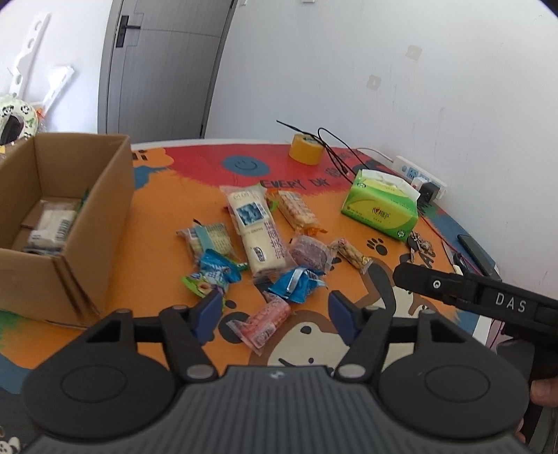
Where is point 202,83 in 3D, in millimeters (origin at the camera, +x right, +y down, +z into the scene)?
(-559, -1147, 1688)

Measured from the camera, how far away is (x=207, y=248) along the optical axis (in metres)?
0.260

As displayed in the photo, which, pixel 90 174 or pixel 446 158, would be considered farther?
pixel 446 158

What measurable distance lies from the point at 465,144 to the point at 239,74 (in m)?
1.401

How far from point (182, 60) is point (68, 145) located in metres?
1.714

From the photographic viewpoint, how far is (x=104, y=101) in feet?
4.317

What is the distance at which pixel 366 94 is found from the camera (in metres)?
0.831

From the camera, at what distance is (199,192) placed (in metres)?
0.390

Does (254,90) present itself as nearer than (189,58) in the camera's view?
Yes

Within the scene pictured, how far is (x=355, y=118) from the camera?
896 millimetres

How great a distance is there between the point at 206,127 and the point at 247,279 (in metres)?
1.967

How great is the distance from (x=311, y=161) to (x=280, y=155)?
0.243 feet

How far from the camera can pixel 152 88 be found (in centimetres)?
148.6

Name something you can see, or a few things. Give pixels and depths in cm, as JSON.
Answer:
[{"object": "pink packet", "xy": [262, 321], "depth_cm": 22.5}, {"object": "green tissue box", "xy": [382, 206], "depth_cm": 41.6}, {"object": "long white cake pack", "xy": [258, 231], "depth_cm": 29.6}, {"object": "open cardboard box", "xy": [100, 233], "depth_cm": 18.5}, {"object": "white packet", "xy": [52, 224], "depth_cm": 20.6}, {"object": "black bar marked DAS", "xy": [488, 297], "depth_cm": 10.9}]

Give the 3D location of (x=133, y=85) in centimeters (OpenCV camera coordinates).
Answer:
(-98.6, -102.5, 138.2)

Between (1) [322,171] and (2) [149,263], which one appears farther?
(1) [322,171]

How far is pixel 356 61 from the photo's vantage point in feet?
2.679

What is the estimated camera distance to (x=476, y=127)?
550 millimetres
